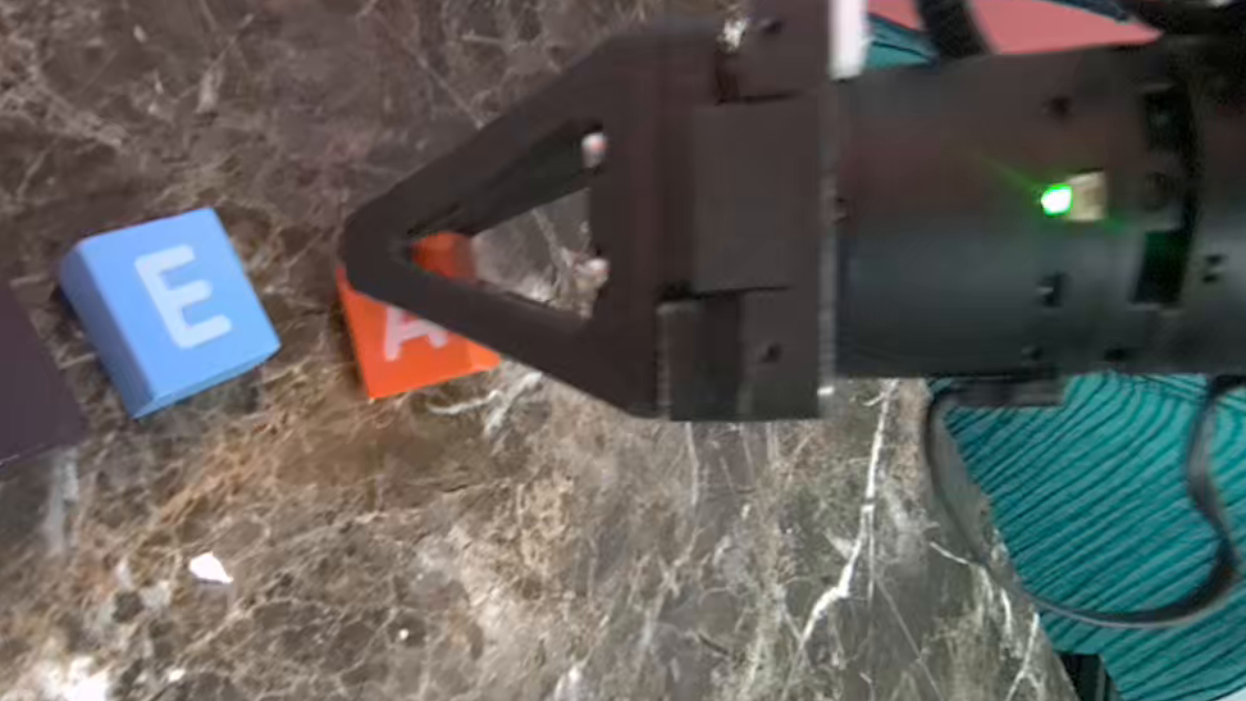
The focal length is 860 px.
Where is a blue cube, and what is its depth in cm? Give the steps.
Location: (156, 285)
Edge pixels: (92, 341), (243, 267)
Span in pixels = √((243 − 92)² + (341 − 267)²) = 168 px
Physical span ≈ 3.1 cm
Depth = focal length × physical span / span in pixels = 860 × 3.1 / 168 = 15.9 cm
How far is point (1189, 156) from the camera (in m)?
0.130
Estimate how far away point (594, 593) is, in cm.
24.7
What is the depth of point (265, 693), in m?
0.175
